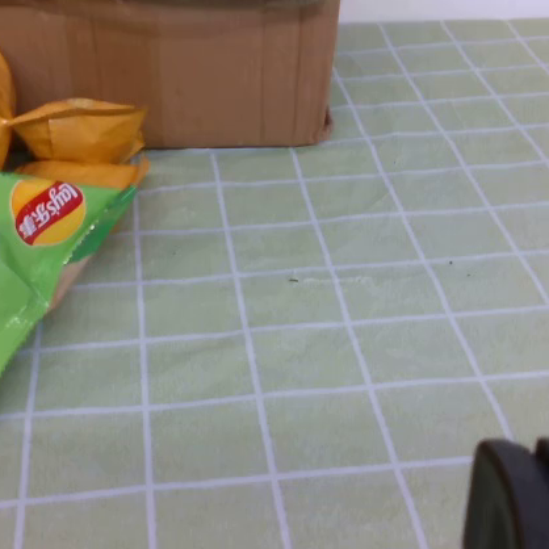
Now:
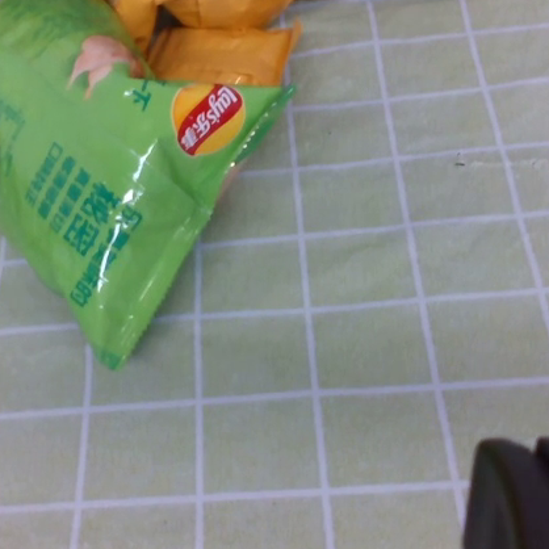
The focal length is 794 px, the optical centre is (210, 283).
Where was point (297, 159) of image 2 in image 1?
[142, 274]
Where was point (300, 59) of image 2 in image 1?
[148, 195]
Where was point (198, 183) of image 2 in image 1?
[36, 274]
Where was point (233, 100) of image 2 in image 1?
[73, 195]
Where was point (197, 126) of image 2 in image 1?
[36, 215]
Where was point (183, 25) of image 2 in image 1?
[37, 158]
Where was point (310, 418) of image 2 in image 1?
[142, 512]
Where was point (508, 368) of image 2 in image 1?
[343, 457]
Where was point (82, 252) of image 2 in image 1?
out of view
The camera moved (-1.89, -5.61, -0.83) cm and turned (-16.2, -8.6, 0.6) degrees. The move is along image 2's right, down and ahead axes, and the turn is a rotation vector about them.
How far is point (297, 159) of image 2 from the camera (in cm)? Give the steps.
Match in image 1: (142, 274)
Lens distortion: small
Corrected for the turn = (142, 274) rotated by (16.2, 8.6, -0.6) degrees = (261, 42)
Parallax in y = 42 - 159 = -117 px
Pixels from centre = 42 - 283 = -241 px
Depth = (focal length * move down - pixels from centre * move ahead) / parallax = (794 * (-5.61) - (-241) * (-0.83)) / (-117) = (-4454.34 - 200.03) / (-117) = -4654.37 / (-117) = 39.8 cm
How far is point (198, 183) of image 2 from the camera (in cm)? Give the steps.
Match in image 1: (36, 274)
Lens distortion: small
Corrected for the turn = (36, 274) rotated by (16.2, 8.6, -0.6) degrees = (152, 46)
Parallax in y = 46 - 183 = -137 px
Pixels from centre = 46 - 283 = -237 px
Depth = (focal length * move down - pixels from centre * move ahead) / parallax = (794 * (-5.61) - (-237) * (-0.83)) / (-137) = (-4454.34 - 196.71) / (-137) = -4651.05 / (-137) = 33.9 cm
